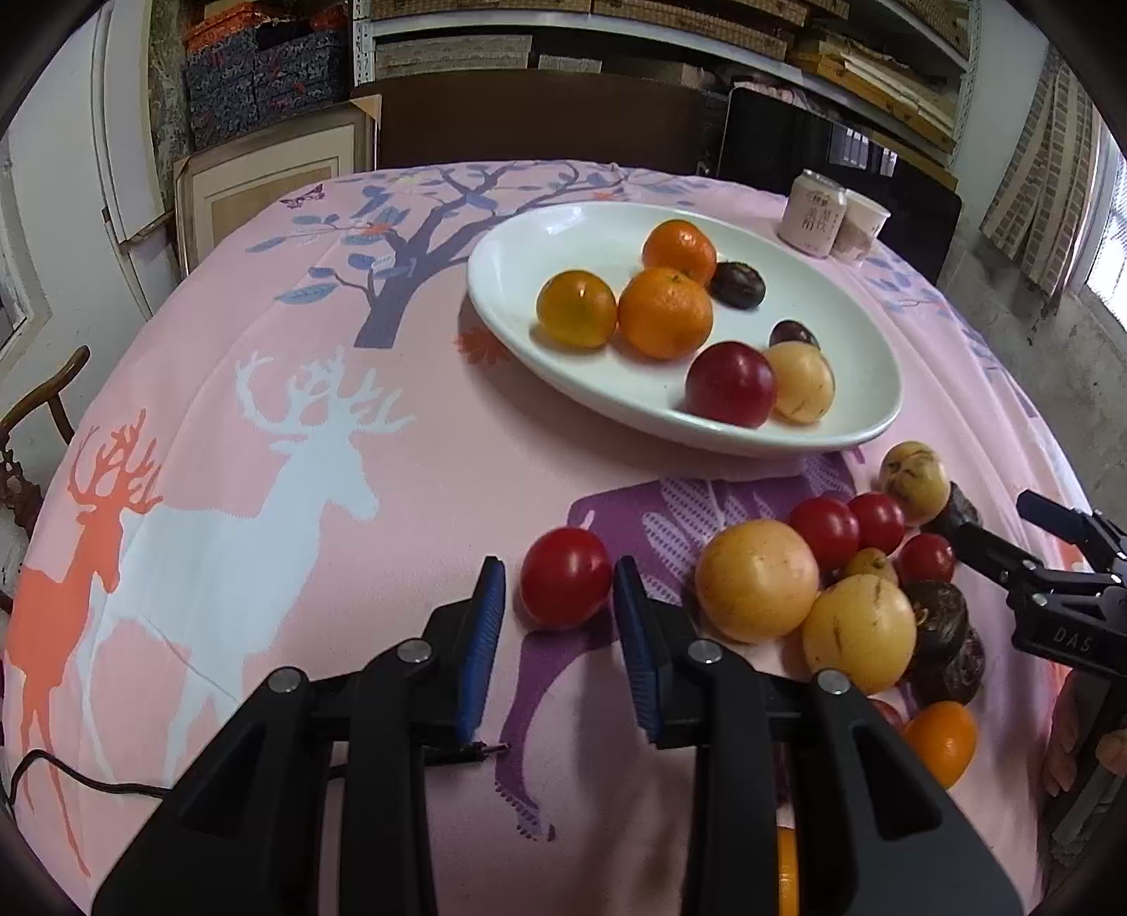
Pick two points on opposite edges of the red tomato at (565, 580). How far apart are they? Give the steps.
Physical size ≈ 3.0 cm
Endpoints: (565, 527), (565, 628)
Size in pixels = 628 - 527 = 101 px
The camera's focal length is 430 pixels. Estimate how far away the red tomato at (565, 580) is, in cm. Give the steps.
Distance from the camera = focal length · physical size / size in pixels = 430 · 3.0 / 101 = 12.8 cm
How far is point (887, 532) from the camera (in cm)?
13.7
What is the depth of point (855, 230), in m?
0.351
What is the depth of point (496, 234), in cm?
23.2
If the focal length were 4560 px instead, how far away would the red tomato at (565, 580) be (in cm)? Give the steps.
Distance from the camera = focal length · physical size / size in pixels = 4560 · 3.0 / 101 = 135.4 cm
